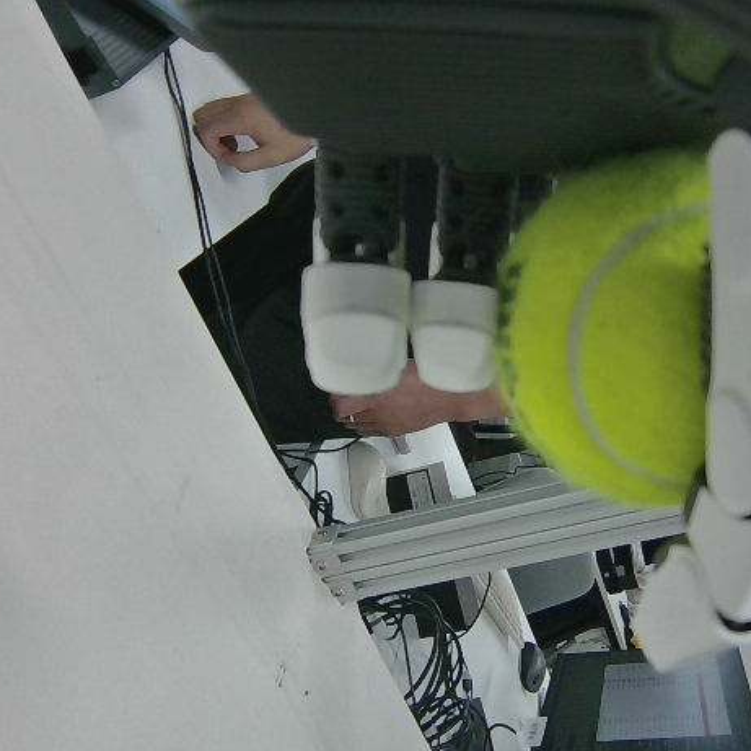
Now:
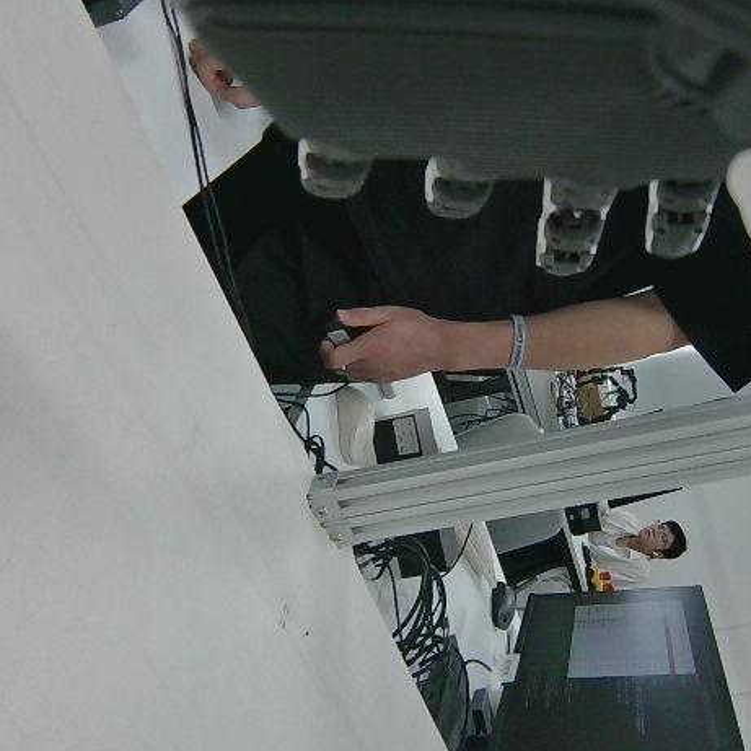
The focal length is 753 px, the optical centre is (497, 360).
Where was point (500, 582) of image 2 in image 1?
[529, 642]
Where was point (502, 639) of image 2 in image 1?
[533, 703]
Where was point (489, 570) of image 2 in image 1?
[516, 631]
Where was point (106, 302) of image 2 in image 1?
[91, 355]
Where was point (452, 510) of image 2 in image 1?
[457, 561]
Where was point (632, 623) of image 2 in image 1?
[665, 682]
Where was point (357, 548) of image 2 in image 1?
[363, 604]
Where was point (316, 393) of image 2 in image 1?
[326, 448]
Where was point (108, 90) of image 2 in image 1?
[98, 152]
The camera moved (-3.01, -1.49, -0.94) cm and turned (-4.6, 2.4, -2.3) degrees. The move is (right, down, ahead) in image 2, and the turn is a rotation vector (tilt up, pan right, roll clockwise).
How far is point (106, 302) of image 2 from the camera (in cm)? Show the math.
Same point in image 1: (91, 355)
Lens distortion: small
Corrected for the turn = (91, 355) rotated by (4.6, -2.4, 2.3) degrees = (49, 276)
Shift in x = 49 − 106 = -57 px
Pixels from centre = 49 − 497 = -448 px
Depth = (focal length × move right − pixels from centre × move ahead) ÷ shift = (753 × (-3.01) − (-448) × (-0.94)) ÷ (-57) = (-2266.53 − 421.12) ÷ (-57) = -2687.65 ÷ (-57) = 47.2 cm
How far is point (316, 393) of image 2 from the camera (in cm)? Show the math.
Same point in image 1: (326, 448)
Lens distortion: small
Corrected for the turn = (326, 448) rotated by (4.6, -2.4, 2.3) degrees = (291, 380)
Shift in x = 291 − 316 = -25 px
Pixels from centre = 291 − 497 = -206 px
Depth = (focal length × move right − pixels from centre × move ahead) ÷ shift = (753 × (-3.01) − (-206) × (-0.94)) ÷ (-25) = (-2266.53 − 193.64) ÷ (-25) = -2460.17 ÷ (-25) = 98.4 cm
